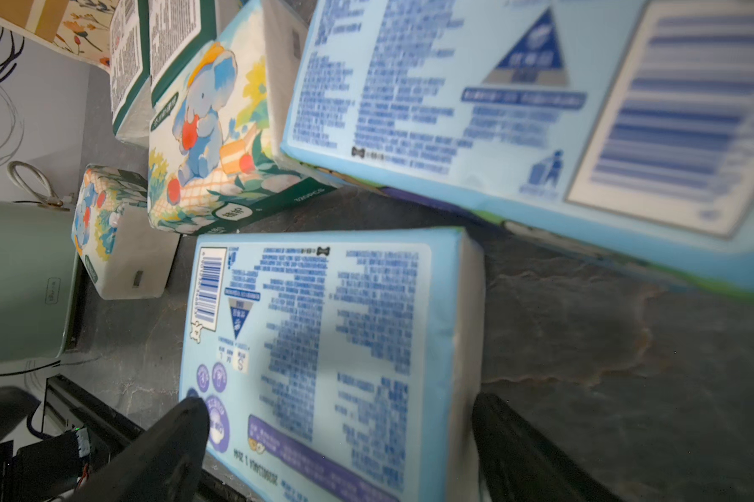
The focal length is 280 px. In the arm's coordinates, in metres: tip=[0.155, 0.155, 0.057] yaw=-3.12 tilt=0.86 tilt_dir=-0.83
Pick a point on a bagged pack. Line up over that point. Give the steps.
Bagged pack: pixel (222, 177)
Going straight down, the gripper lands at: (341, 409)
Gap right in the picture ≈ -0.073 m
Gap up in the picture ≈ 0.091 m
Picture right, in the arm's axes = (cos(yaw), sin(yaw)) = (cos(-3.12), sin(-3.12)) = (-1.000, -0.022)
Picture up, in the arm's axes = (-sin(yaw), cos(yaw)) = (0.022, -1.000)
Move = gap right * picture right + gap up * picture up = -0.073 * (-1.000, -0.022) + 0.091 * (0.022, -1.000) = (0.075, -0.089) m
Goal = tip + move = (0.155, 0.155) + (0.075, -0.089) = (0.230, 0.066) m
Distance to move = sqrt(0.075^2 + (-0.089)^2) = 0.116 m
Lined up before the move (within 0.02 m)? 0.116 >= 0.02, so no
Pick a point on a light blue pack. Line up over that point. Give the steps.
Light blue pack: pixel (332, 349)
Going straight down, the gripper lands at: (341, 409)
Gap right in the picture ≈ 0.002 m
Gap up in the picture ≈ 0.020 m
Picture right, in the arm's axes = (cos(yaw), sin(yaw)) = (cos(-3.12), sin(-3.12)) = (-1.000, -0.022)
Picture up, in the arm's axes = (-sin(yaw), cos(yaw)) = (0.022, -1.000)
Move = gap right * picture right + gap up * picture up = 0.002 * (-1.000, -0.022) + 0.020 * (0.022, -1.000) = (-0.002, -0.020) m
Goal = tip + move = (0.155, 0.155) + (-0.002, -0.020) = (0.153, 0.135) m
Distance to move = sqrt((-0.002)^2 + (-0.020)^2) = 0.02010 m
Lined up before the move (within 0.02 m)? 0.02010 >= 0.02, so no
